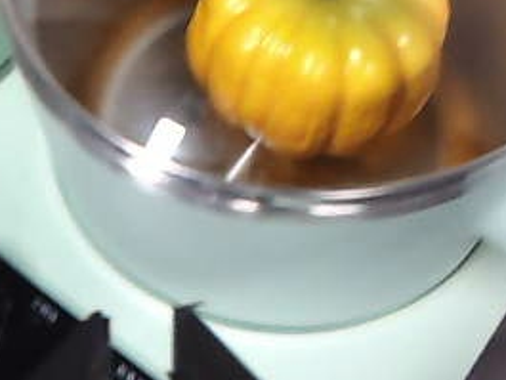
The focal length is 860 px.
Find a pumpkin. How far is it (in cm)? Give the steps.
Position in the image: (319, 60)
Edges: (188, 56), (442, 41)
Apparent size = sqrt((442 - 188)^2 + (56 - 41)^2) = 254 px
Physical size ≈ 7.8 cm
Depth = focal length * physical size / apparent size = 860 * 7.8 / 254 = 26.4 cm
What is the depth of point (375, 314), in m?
0.255
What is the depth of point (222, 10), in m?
0.266
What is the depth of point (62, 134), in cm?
21.6
